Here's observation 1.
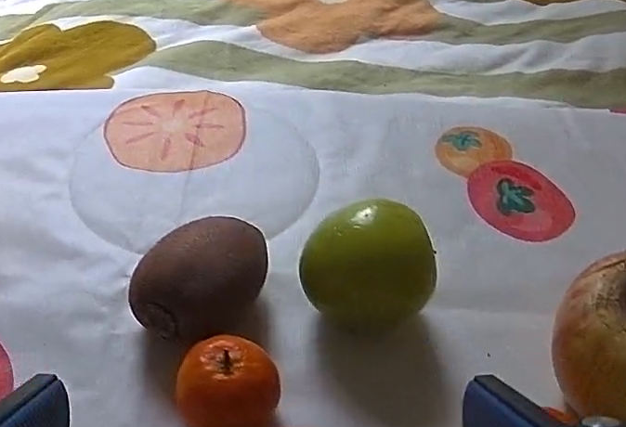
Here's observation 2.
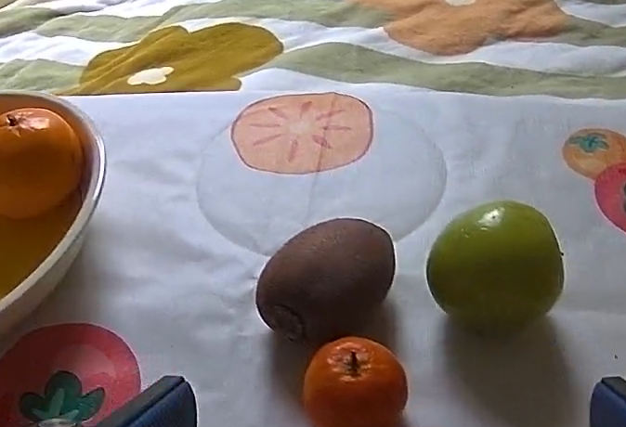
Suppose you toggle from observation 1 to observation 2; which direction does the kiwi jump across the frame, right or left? right
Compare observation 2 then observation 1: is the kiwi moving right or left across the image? left
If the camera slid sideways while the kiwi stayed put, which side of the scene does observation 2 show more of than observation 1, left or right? left
